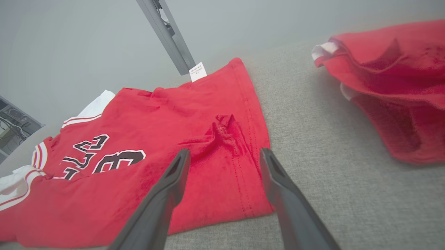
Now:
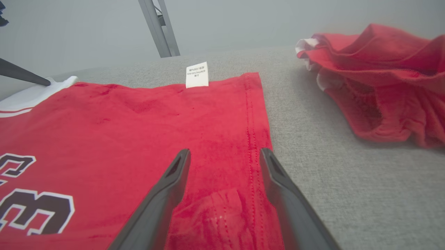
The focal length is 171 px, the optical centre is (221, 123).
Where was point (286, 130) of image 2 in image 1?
[311, 154]
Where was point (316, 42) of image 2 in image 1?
[334, 48]
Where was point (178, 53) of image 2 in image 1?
[192, 60]
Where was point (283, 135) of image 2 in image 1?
[308, 160]
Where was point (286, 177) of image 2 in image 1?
on the gripper
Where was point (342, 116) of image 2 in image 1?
[374, 130]
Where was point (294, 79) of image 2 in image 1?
[315, 87]
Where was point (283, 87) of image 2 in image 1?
[304, 99]
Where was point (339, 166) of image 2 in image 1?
[374, 196]
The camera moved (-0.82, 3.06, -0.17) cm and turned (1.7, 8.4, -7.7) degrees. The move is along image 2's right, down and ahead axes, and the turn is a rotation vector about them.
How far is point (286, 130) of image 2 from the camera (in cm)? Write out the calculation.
Same point in image 1: (311, 154)
Lens distortion: small
Without the rotation = (311, 154) rotated by (-1.7, -8.4, 7.7) degrees = (277, 167)
Parallax in y = 167 - 130 = 37 px
Pixels from centre = 167 - 123 = 44 px
Depth = (focal length × move down - pixels from centre × move ahead) / parallax = (171 × 3.06 - 44 × (-0.17)) / 37 = (523.26 - (-7.48)) / 37 = 530.74 / 37 = 14.3 cm
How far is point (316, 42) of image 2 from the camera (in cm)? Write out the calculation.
Same point in image 1: (334, 48)
Lens distortion: small
Without the rotation = (334, 48) rotated by (-1.7, -8.4, 7.7) degrees = (308, 72)
Parallax in y = 72 - 42 = 30 px
Pixels from centre = 72 - 123 = -51 px
Depth = (focal length × move down - pixels from centre × move ahead) / parallax = (171 × 3.06 - (-51) × (-0.17)) / 30 = (523.26 - 8.67) / 30 = 514.59 / 30 = 17.2 cm
